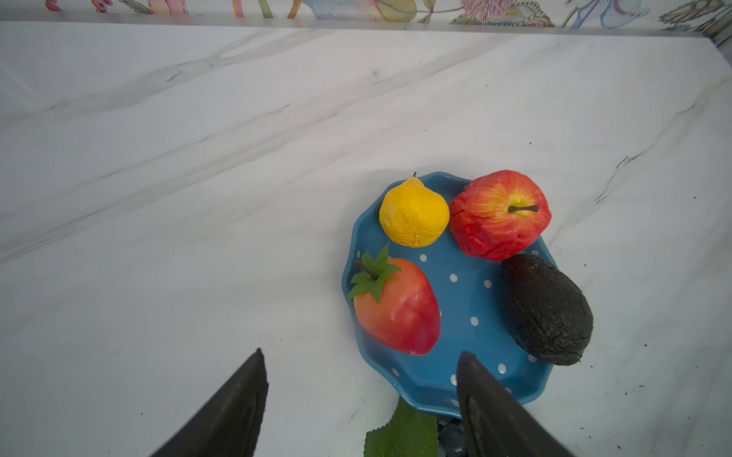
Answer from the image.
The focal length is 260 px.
The distance separating the strawberry at column 396, row 307 from the fingertips is eight centimetres.
Ignoring sideways offset, the fruit bowl at column 436, row 375 is ahead of the fingertips along the gripper's axis by seven centimetres.
With the gripper as reference, the fruit bowl at column 436, row 375 sits to the right.
